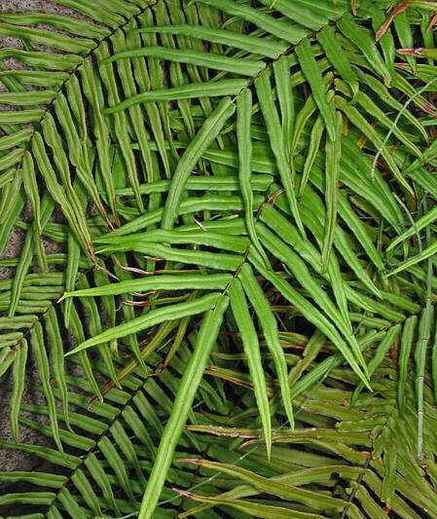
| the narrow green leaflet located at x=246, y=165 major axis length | 9 centimetres |
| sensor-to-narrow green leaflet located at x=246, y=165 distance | 52 centimetres |
